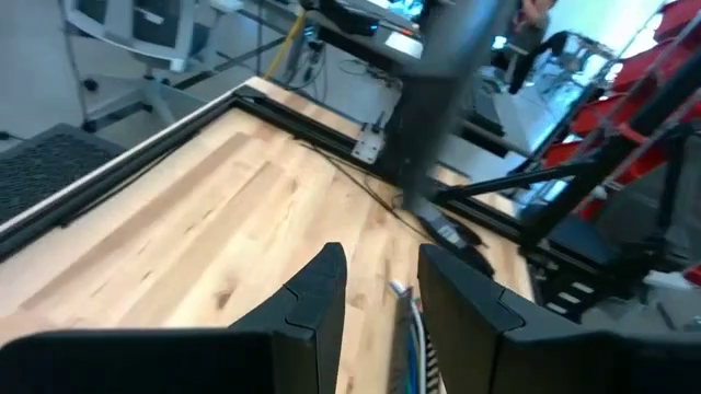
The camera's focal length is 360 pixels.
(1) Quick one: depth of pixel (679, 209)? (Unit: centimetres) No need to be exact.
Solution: 71 centimetres
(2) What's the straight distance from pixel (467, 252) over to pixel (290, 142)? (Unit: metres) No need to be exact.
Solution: 0.42 metres
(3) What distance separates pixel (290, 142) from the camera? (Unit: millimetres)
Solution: 752 millimetres
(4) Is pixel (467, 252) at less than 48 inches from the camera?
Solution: yes
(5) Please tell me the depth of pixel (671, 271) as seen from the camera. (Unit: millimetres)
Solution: 745 millimetres
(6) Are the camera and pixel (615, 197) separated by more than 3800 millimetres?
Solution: no
